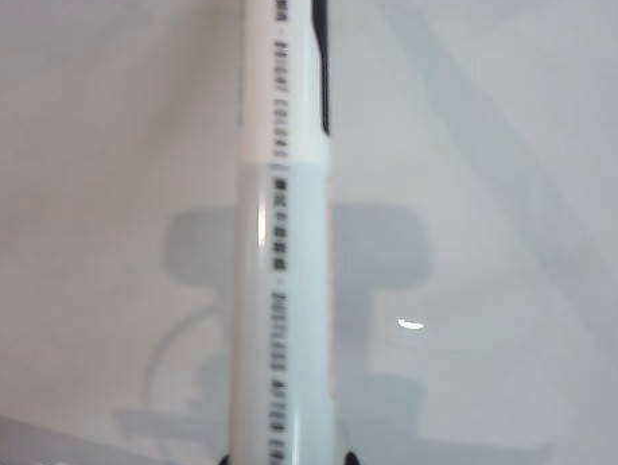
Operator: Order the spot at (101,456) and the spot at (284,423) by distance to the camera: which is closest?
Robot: the spot at (284,423)
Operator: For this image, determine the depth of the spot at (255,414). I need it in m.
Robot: 0.083 metres
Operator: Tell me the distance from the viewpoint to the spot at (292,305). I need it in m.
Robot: 0.088 metres
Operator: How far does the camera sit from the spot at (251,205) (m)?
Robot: 0.091 metres
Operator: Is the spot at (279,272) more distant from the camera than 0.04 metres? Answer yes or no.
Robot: yes
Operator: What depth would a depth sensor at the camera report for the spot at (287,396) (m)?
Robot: 0.084 metres
